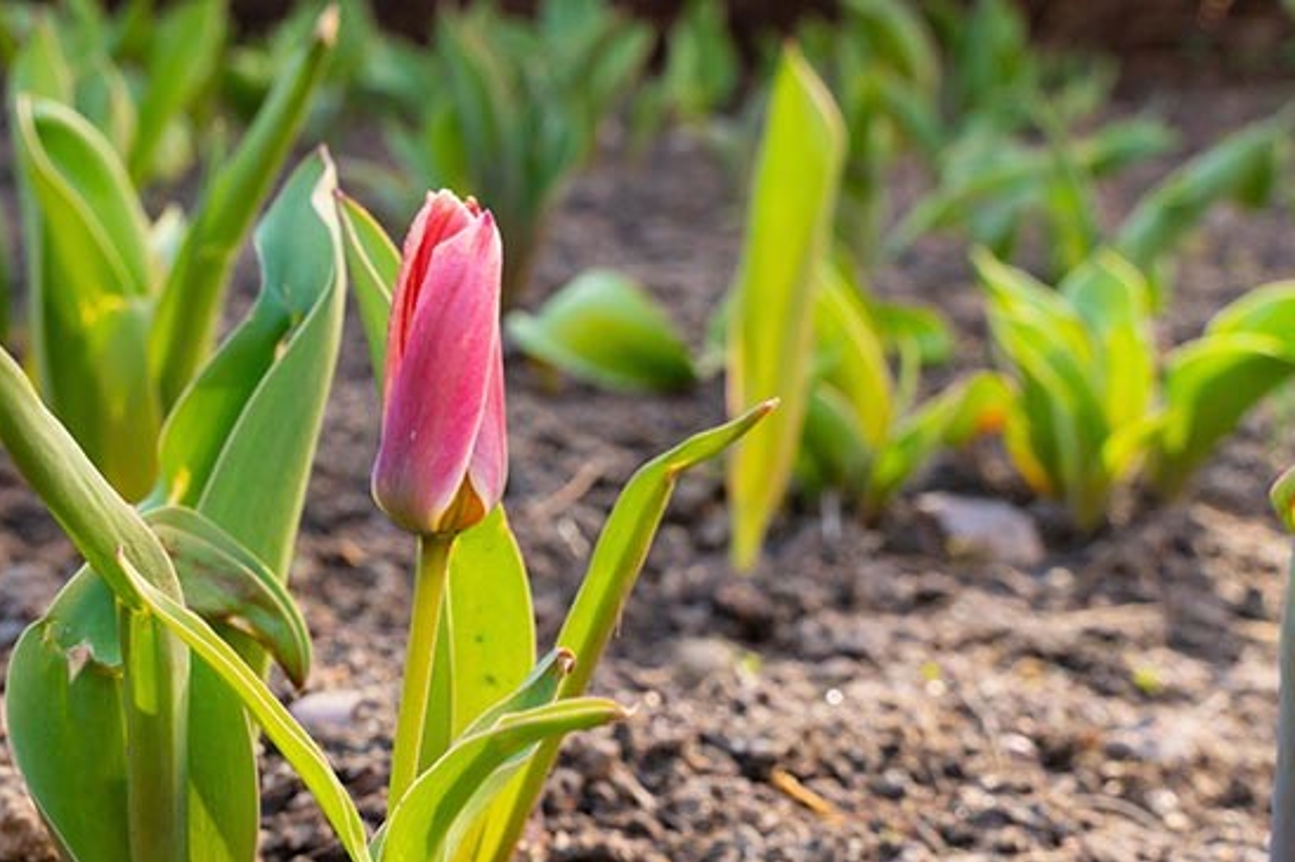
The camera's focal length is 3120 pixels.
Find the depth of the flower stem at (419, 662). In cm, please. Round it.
56cm

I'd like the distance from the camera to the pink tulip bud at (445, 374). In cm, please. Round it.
52cm

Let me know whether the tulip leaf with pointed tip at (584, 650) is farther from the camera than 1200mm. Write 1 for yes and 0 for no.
0

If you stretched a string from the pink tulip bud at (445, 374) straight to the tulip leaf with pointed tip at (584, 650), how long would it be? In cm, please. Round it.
9cm

